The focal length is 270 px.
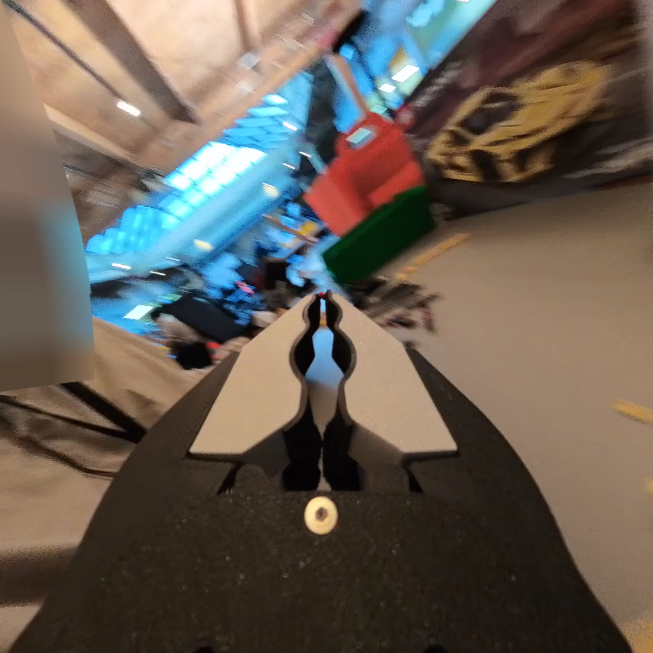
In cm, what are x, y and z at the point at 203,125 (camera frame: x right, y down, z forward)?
(-197.1, -322.5, 439.2)

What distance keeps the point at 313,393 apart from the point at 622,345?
31.9cm

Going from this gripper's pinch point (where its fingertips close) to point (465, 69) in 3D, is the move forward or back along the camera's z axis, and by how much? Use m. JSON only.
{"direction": "forward", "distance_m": 0.254}

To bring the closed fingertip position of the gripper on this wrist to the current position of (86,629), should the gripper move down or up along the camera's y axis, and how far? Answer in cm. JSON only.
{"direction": "down", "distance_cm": 5.7}

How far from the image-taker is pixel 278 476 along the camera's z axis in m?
0.279

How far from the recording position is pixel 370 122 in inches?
31.29

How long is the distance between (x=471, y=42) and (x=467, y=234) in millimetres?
263

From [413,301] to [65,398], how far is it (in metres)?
0.474

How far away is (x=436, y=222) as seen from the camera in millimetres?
657

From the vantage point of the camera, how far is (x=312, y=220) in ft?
12.660

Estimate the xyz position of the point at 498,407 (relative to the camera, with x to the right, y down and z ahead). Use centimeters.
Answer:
(13.1, 6.2, 21.0)

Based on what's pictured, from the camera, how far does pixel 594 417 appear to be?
0.549 feet

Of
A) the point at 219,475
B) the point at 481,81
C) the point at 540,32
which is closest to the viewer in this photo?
the point at 219,475

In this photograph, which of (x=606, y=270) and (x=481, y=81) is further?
(x=481, y=81)

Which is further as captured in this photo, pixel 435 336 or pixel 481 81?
pixel 481 81

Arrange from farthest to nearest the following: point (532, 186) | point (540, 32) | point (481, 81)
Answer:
point (532, 186)
point (481, 81)
point (540, 32)

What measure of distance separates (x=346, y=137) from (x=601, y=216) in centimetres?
68.0

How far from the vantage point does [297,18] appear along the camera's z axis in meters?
4.040

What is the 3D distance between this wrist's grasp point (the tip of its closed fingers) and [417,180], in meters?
0.857

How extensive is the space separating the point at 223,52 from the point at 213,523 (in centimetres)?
558.0

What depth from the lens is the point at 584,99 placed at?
12.64 inches

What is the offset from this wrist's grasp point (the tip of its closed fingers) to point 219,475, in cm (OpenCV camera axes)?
(-2.2, 4.8, -9.3)

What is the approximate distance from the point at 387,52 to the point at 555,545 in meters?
6.877

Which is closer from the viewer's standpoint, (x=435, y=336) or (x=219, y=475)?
(x=219, y=475)

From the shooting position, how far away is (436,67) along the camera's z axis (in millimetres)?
440

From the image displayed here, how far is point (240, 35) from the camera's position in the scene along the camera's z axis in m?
3.760

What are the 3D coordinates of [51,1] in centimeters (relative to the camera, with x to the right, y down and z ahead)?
(-222.9, -263.4, 222.3)
